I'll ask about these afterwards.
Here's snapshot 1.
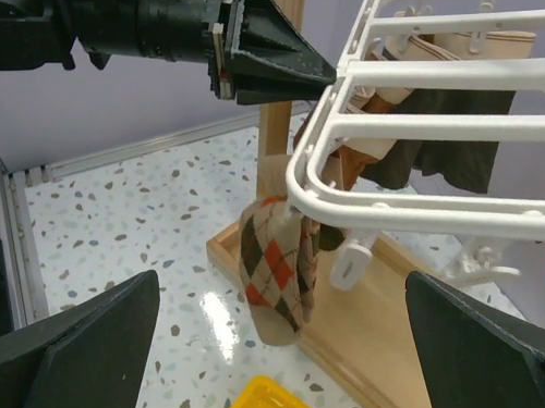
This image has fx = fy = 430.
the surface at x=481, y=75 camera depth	309 millimetres.
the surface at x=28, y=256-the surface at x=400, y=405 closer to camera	The surface at x=400, y=405.
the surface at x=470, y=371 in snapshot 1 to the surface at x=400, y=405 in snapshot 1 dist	578 millimetres.
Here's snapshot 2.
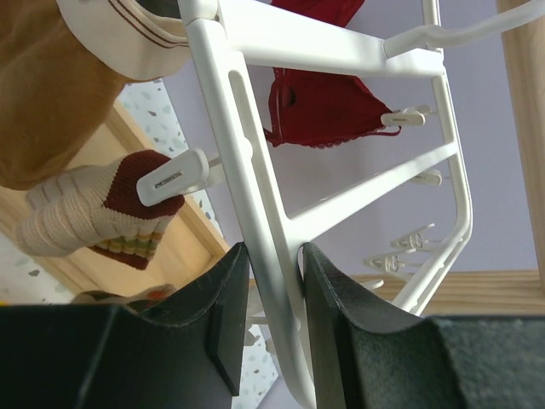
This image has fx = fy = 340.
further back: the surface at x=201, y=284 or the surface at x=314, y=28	The surface at x=314, y=28.
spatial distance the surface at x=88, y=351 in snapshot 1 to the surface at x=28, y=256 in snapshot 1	731 millimetres.
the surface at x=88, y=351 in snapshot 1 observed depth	96 millimetres.
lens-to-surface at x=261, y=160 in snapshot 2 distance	134 millimetres.
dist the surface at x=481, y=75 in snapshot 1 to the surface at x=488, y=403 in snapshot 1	281 millimetres.
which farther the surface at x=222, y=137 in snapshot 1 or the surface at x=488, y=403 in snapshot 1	The surface at x=222, y=137 in snapshot 1.
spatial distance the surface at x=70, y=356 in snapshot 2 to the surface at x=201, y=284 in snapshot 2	63 millimetres.
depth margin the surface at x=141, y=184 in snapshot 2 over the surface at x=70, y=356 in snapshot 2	132 millimetres.
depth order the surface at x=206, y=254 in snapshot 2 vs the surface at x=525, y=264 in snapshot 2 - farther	The surface at x=206, y=254 in snapshot 2.
